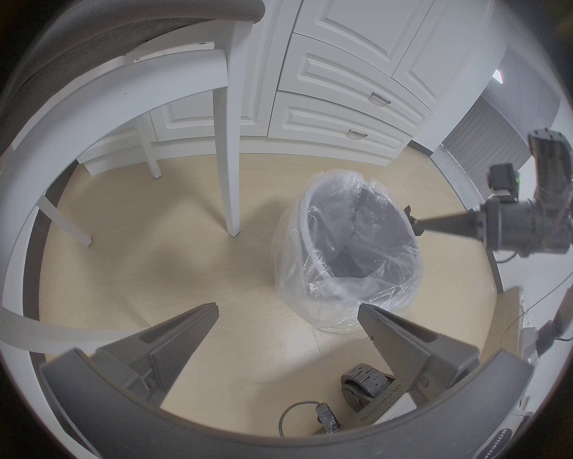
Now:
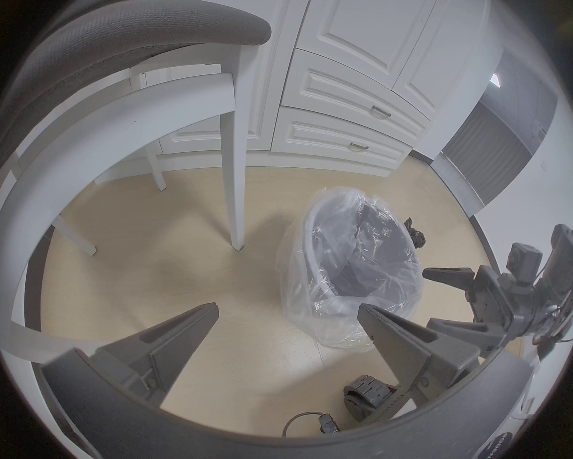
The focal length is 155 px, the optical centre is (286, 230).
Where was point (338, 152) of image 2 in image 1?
[336, 139]
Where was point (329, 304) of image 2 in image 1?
[325, 286]
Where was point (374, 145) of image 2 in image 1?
[373, 133]
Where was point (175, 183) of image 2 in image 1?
[171, 170]
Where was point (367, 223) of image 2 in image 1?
[365, 207]
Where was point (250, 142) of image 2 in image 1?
[246, 128]
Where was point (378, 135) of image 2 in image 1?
[377, 123]
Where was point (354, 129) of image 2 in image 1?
[353, 116]
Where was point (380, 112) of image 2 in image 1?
[380, 99]
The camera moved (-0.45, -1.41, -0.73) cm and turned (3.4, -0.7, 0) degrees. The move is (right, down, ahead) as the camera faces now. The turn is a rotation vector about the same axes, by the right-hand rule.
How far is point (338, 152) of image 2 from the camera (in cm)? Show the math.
Same point in image 1: (336, 139)
Lens distortion: too large to triangulate
Depth ~ 63.5 cm
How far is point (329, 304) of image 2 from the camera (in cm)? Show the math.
Same point in image 1: (325, 286)
Lens distortion: too large to triangulate
Depth ~ 16.2 cm
